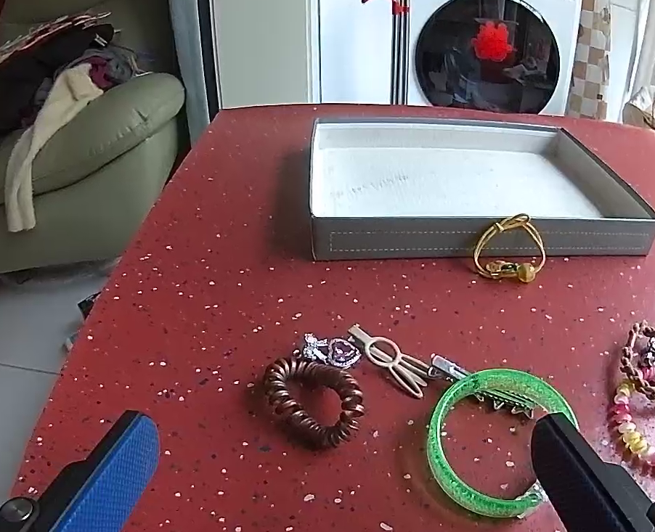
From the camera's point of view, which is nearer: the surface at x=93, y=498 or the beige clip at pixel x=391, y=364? the surface at x=93, y=498
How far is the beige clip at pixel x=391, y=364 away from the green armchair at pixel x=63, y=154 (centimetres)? approx. 97.3 cm
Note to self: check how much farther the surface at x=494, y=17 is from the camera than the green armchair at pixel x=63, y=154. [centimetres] approx. 30.6 cm
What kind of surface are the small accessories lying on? They are lying on a red tabletop with light and dark speckles.
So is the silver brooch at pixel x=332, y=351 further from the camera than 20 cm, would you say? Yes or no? yes
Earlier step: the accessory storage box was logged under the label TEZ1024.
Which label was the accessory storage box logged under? It was logged under the label TEZ1024.
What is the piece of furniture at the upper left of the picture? It is a green armchair with clothes piled on it.
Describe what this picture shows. A gripper reaches over a speckled red table holding hair accessories, bracelets and an open grey box with a white inside, with a green armchair and a white appliance with a round dark door in the background.
